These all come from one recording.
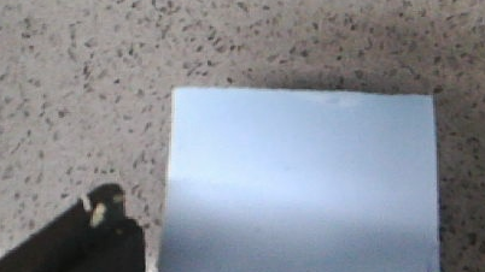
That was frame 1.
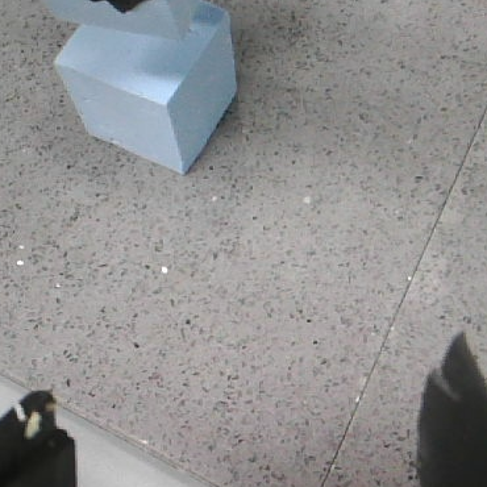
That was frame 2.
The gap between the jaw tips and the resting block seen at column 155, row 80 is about eight inches.
